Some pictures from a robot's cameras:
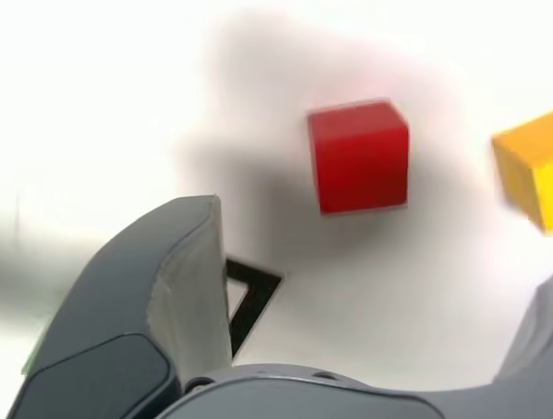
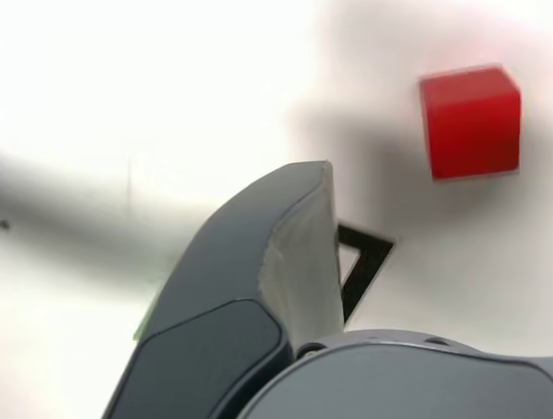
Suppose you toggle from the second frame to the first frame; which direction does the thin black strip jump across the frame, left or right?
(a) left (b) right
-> a
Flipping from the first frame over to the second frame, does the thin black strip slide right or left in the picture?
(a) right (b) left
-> a
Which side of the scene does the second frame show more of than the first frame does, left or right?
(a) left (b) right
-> a
